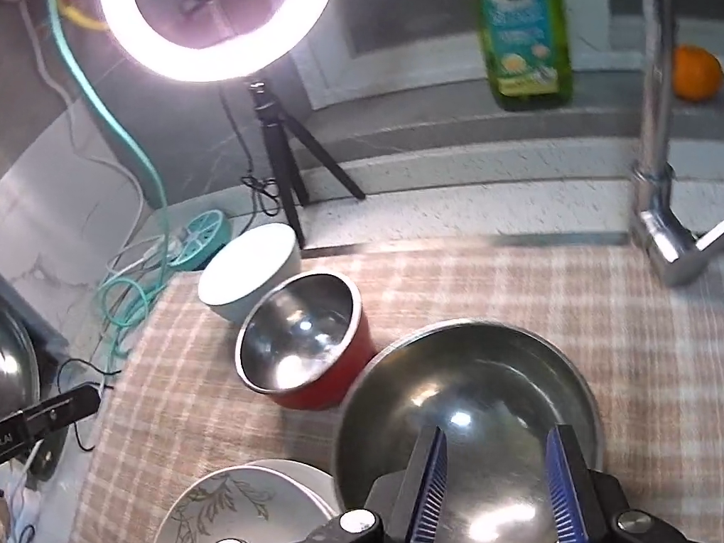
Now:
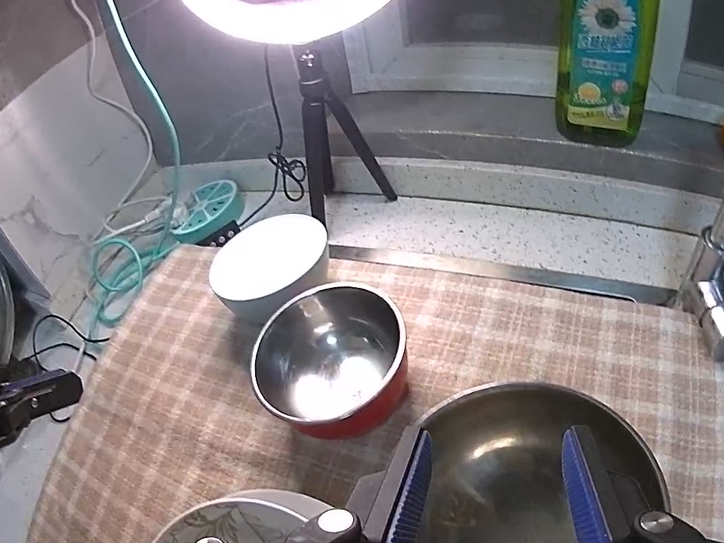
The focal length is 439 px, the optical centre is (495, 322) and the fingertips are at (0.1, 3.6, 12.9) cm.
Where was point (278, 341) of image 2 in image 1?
[258, 332]
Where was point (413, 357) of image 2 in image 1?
[380, 328]
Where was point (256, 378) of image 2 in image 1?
[241, 365]
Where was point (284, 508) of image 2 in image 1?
[271, 470]
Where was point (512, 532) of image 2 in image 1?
[471, 464]
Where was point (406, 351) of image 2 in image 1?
[366, 320]
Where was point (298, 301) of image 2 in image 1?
[272, 295]
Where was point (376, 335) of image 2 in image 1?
[338, 311]
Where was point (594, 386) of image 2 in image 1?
[547, 329]
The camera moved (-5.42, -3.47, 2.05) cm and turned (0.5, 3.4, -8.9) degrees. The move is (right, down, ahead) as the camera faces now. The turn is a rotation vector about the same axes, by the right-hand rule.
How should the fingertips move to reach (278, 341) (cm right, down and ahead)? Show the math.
Same point in image 1: (258, 332)
Lens distortion: too large to triangulate
Estimated depth ≈ 29.4 cm
Right of the camera ≈ -16.0 cm
Down from the camera ≈ 1.4 cm
Offset = (right, down, depth) - fingertips = (-16.0, 1.4, 29.4) - (0.1, 3.6, 12.9) = (-16.1, -2.2, 16.5) cm
Would the fingertips close on that exact spot? no
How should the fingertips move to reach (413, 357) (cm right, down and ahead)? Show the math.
Same point in image 1: (380, 328)
Lens distortion: small
Without the rotation = (380, 328) rotated by (-0.5, -3.4, 8.9) degrees = (352, 312)
Shift in x = 352 - 413 = -61 px
Pixels from centre = 352 - 495 = -143 px
Depth = (focal length * move right - pixels from centre * move ahead) / shift = (439 * (-5.42) - (-143) * 2.05) / (-61) = (-2379.38 - (-293.15)) / (-61) = -2086.23 / (-61) = 34.2 cm
Right of the camera = (x - centre x) * depth / focal length = (413 - 495) * 34.2 / 439 = -6.4 cm
Down from the camera = (y - centre y) * depth / focal length = (357 - 322) * 34.2 / 439 = 2.7 cm
Offset = (right, down, depth) - fingertips = (-6.4, 2.7, 34.2) - (0.1, 3.6, 12.9) = (-6.5, -0.9, 21.3) cm
Would the fingertips close on that exact spot? no
